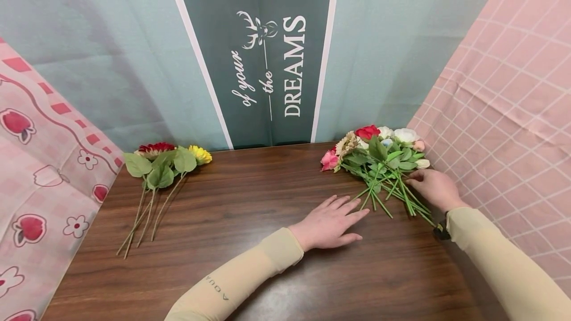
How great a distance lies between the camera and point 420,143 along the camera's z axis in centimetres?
68.1

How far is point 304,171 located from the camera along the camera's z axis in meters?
0.652

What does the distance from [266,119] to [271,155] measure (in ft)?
0.477

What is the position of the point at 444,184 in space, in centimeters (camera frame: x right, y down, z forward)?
(38.2, 6.1, 47.9)

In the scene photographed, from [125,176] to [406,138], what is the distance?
36.15 inches

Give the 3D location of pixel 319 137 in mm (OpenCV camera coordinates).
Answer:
(137, -94, 739)

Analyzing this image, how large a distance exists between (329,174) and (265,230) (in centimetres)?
26.8

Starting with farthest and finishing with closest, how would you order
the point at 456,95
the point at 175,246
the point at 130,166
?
the point at 130,166, the point at 456,95, the point at 175,246

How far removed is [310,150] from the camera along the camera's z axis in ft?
2.416

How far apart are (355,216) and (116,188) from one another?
681mm

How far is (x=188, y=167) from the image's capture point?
62.3cm

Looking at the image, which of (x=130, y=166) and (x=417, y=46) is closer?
(x=417, y=46)

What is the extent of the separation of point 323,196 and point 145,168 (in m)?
0.532

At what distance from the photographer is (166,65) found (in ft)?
1.576

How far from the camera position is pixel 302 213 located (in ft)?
1.816

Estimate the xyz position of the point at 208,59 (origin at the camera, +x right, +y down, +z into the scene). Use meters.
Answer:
(-0.177, -0.276, 0.503)

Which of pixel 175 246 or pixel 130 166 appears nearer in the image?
pixel 175 246

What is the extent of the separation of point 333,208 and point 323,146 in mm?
346

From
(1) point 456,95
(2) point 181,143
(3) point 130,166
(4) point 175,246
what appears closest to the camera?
(4) point 175,246

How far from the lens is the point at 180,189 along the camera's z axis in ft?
1.998

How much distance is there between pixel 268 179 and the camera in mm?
629

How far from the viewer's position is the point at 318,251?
47.9cm

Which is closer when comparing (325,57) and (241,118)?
(325,57)
